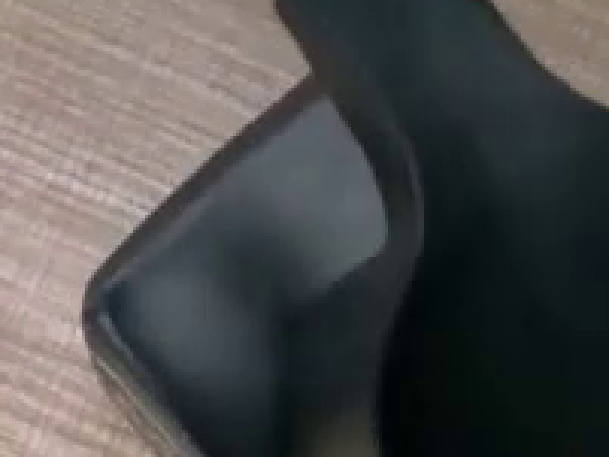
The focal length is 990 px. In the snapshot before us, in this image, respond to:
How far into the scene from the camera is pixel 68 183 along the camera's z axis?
0.174 meters

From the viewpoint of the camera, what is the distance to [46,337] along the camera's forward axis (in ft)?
0.555

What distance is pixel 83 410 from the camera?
0.168m

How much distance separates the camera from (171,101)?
0.593 ft
